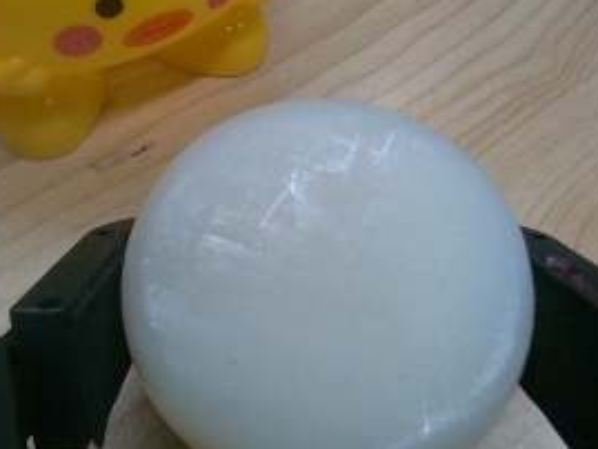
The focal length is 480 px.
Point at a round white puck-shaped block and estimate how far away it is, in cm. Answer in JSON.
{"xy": [327, 283], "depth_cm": 6.5}
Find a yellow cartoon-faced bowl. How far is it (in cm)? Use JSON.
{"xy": [16, 23], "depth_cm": 9.2}
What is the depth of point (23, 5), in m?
0.089
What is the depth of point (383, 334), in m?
0.063
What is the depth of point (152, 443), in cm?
10.3
